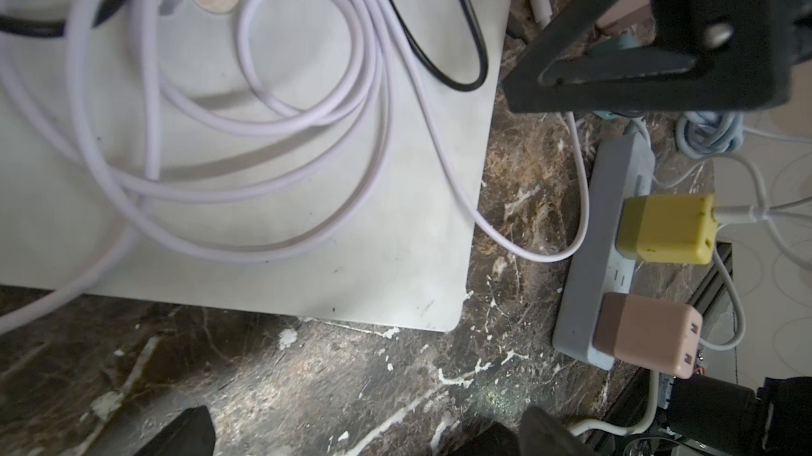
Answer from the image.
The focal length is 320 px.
Prompt: how far left right up down to get on the yellow adapter
A rough figure will do. Reply in plain English.
Response: 20 centimeters to the right and 0 centimeters up.

Prompt: the depth at the yellow adapter? A rough figure will do. Reply in plain English.
Response: The camera is 21 centimeters from the yellow adapter.

